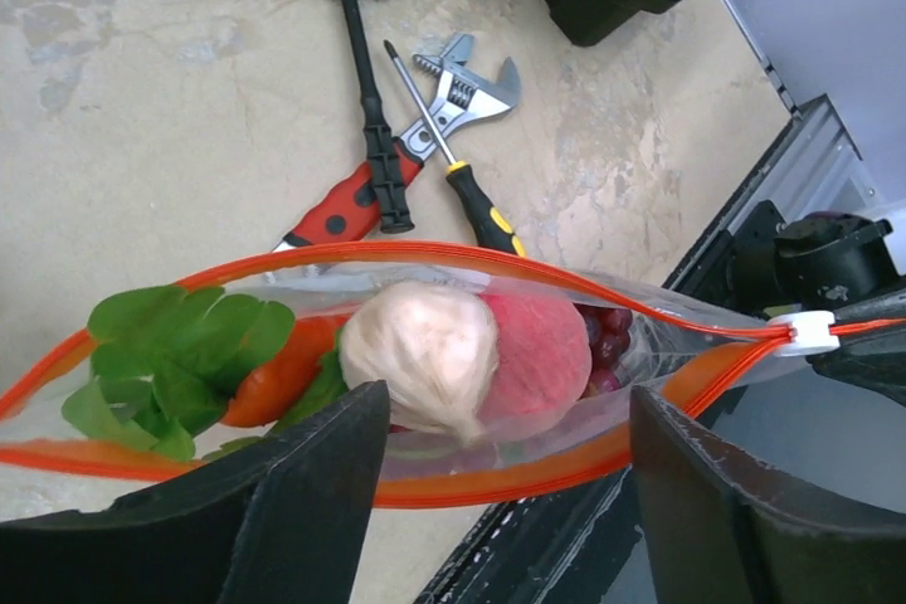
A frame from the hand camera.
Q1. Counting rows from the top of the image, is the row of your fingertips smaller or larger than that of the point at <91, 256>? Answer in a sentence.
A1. The row number is larger for the fingertips.

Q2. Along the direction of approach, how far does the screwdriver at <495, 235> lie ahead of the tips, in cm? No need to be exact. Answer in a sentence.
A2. Measured along the approach axis, the fingertips are short of the screwdriver at <495, 235> by 23 centimetres.

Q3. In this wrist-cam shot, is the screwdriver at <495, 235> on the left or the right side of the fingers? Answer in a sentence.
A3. In the photo, the screwdriver at <495, 235> is found to the left of the gripper.

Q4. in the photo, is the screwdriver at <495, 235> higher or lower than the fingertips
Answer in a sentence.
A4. The screwdriver at <495, 235> is higher in the photo.

